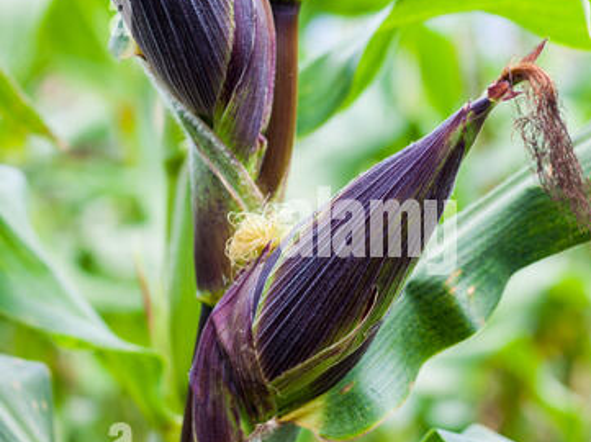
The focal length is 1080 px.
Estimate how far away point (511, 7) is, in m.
0.706
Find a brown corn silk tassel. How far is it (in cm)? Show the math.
Position in the image: (549, 138)
Edge pixels: (518, 63), (590, 231)
Size in pixels = sqrt((590 - 518)^2 + (231 - 63)^2) = 183 px
Physical size: about 10.0 cm
Distance from the camera = focal length * physical size / size in pixels = 1080 * 10.0 / 183 = 59.0 cm
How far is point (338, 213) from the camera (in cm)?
56.6
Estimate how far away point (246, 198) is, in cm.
61.8
